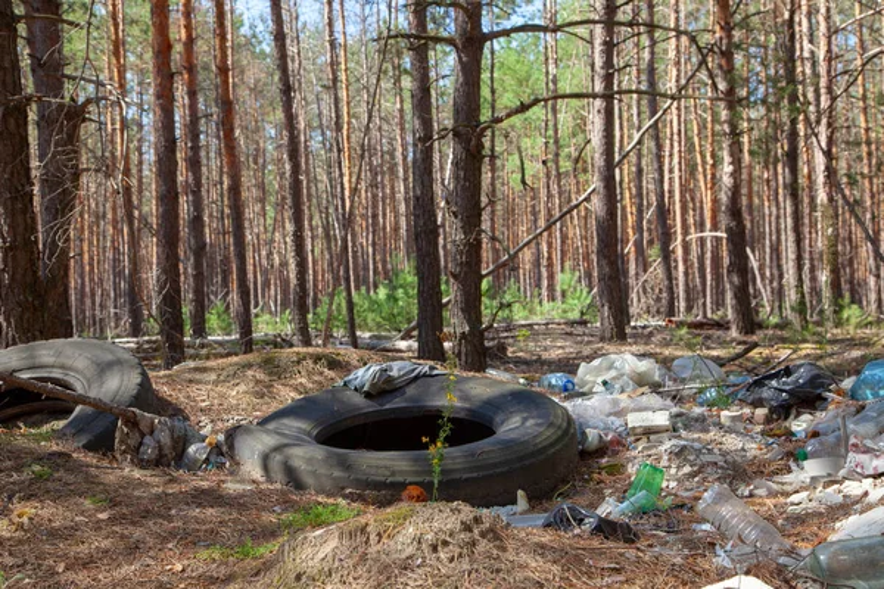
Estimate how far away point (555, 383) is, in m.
7.801
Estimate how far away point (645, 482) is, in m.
4.457
